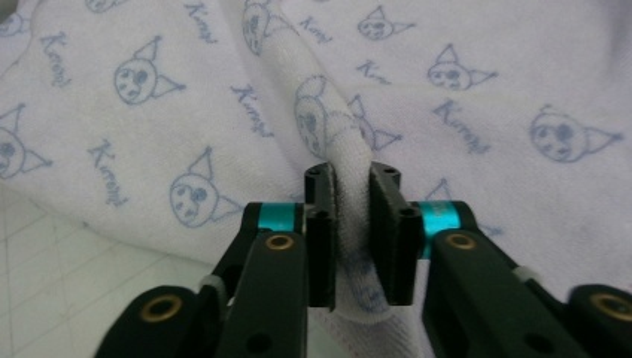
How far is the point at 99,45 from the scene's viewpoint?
0.549 ft

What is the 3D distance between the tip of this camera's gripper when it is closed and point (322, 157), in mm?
16

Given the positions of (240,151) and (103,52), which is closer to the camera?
(240,151)

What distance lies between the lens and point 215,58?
0.162 meters

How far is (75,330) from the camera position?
12.3 cm

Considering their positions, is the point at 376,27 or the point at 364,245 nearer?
the point at 364,245

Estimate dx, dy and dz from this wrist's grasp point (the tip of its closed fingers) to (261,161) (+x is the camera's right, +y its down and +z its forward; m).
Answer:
(-0.030, -0.013, 0.013)

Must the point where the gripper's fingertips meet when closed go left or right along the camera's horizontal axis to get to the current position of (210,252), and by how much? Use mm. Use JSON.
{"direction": "left", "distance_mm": 44}

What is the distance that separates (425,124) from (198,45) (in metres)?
0.118

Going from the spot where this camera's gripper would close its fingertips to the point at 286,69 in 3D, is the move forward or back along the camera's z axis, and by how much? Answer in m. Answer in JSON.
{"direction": "forward", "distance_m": 0.020}

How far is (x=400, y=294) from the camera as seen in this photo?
0.079 meters

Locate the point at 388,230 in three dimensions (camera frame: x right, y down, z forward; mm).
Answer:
(18, 13, 80)

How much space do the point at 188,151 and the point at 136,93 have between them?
1.90 inches

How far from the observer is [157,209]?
12.1 cm

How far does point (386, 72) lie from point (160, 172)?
113 mm

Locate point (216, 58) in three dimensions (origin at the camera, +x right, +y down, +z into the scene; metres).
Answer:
(-0.049, -0.060, 0.162)

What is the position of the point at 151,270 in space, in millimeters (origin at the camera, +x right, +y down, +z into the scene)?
(-64, 36, 126)

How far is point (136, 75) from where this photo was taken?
0.522ft

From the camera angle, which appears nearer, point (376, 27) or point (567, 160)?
point (567, 160)

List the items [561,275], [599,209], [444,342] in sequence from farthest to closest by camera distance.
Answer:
[599,209]
[561,275]
[444,342]

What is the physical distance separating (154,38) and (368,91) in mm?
113

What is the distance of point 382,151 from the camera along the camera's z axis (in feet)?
0.412

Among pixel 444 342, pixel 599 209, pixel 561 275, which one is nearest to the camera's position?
pixel 444 342

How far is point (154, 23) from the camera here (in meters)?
0.167

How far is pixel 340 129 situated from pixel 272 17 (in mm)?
72

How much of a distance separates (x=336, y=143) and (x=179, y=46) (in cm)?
10.7

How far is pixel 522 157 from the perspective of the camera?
0.413 ft
